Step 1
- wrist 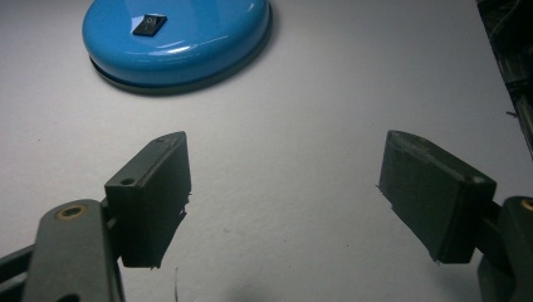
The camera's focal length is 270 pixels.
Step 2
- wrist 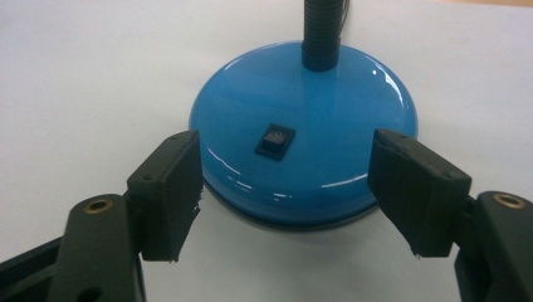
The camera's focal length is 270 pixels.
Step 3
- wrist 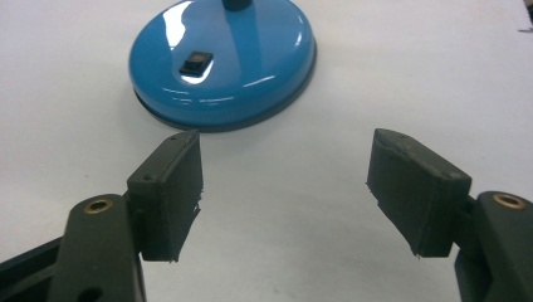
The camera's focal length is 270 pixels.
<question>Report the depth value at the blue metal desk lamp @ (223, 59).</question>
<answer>182 mm</answer>
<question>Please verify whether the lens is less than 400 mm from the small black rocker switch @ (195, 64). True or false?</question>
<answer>true</answer>
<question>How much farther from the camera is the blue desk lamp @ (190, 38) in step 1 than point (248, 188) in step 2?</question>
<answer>36 mm</answer>
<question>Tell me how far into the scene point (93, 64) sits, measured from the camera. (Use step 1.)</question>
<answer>200 mm</answer>
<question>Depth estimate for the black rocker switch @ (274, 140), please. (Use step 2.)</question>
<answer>145 mm</answer>
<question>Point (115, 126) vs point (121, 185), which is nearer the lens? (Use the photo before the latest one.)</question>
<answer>point (121, 185)</answer>
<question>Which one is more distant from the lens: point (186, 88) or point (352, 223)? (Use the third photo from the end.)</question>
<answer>point (186, 88)</answer>
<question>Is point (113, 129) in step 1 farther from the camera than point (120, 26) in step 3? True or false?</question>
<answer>false</answer>
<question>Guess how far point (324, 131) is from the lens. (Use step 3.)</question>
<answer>172 mm</answer>
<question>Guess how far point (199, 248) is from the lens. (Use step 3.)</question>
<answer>139 mm</answer>
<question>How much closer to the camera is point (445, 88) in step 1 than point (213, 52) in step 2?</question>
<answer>83 mm</answer>
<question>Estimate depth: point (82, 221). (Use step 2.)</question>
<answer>62 mm</answer>
